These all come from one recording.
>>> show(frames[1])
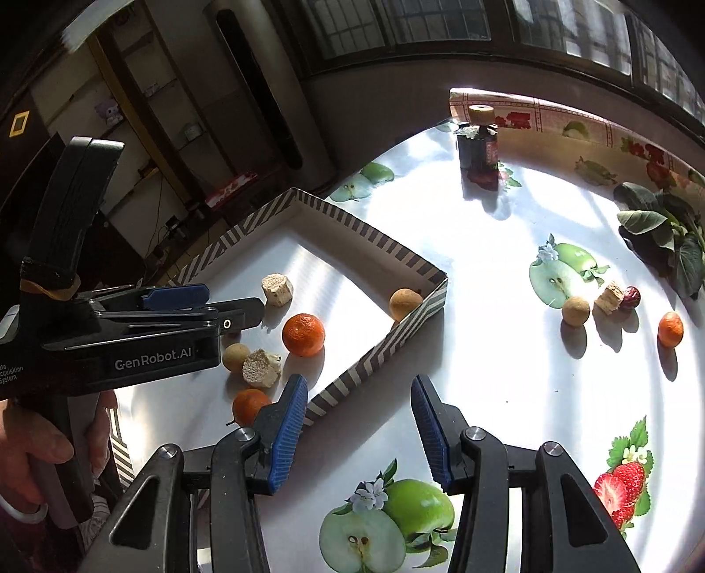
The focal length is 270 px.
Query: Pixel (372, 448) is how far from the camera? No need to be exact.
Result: 17 cm
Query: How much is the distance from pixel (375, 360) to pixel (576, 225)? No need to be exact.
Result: 27 cm
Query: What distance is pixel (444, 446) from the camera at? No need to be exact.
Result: 7 cm
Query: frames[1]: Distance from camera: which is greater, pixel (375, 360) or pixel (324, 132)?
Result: pixel (324, 132)
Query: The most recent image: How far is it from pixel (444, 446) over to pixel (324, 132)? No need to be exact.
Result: 210 cm
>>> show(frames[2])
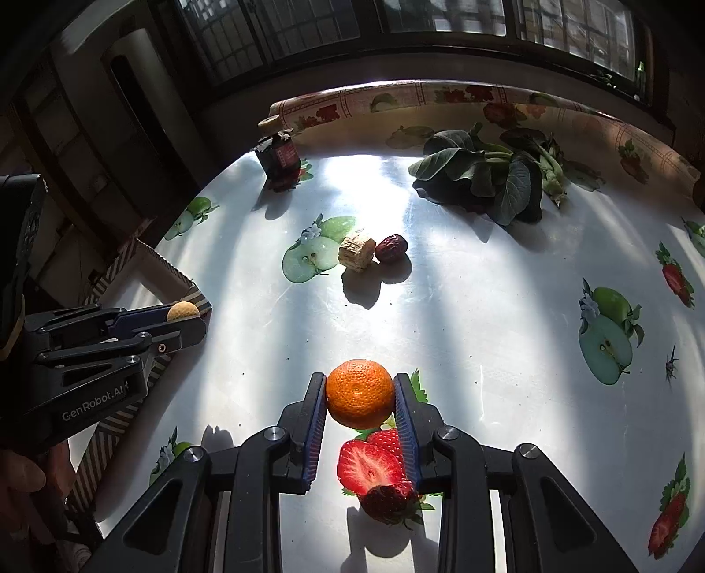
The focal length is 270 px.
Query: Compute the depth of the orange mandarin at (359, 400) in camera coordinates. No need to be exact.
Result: 10 cm
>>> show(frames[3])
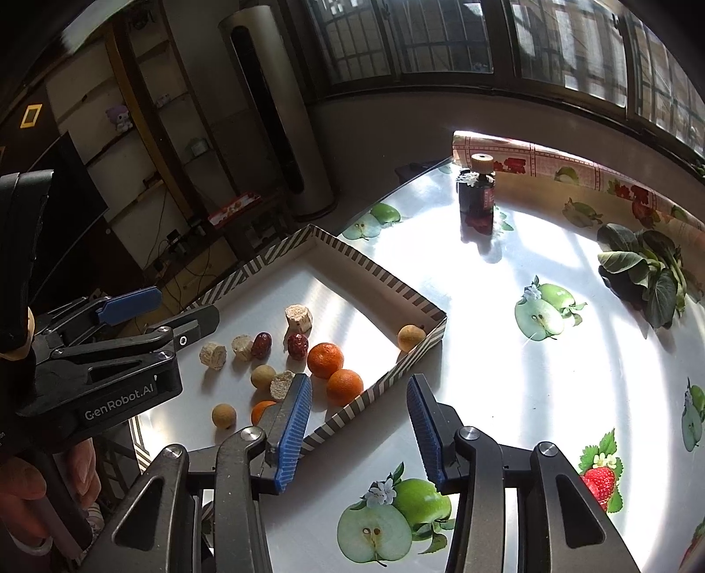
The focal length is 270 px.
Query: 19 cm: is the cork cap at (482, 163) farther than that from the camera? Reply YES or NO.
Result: YES
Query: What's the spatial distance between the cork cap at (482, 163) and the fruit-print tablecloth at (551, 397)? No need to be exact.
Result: 31 cm
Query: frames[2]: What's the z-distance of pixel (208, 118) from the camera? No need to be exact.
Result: 128 cm
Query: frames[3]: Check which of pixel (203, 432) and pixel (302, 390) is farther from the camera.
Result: pixel (203, 432)
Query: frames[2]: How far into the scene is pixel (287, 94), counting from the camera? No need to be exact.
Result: 108 cm
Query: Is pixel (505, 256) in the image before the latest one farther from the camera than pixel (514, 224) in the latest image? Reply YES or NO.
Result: NO
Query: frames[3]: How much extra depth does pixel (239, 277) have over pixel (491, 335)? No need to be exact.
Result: 8 cm
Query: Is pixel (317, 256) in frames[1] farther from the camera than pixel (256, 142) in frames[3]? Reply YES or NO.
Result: NO
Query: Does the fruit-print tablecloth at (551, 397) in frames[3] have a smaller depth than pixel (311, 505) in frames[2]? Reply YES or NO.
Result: NO
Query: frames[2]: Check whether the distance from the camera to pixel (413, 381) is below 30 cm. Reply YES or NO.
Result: YES
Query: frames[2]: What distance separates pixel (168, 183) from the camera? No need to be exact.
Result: 142 cm
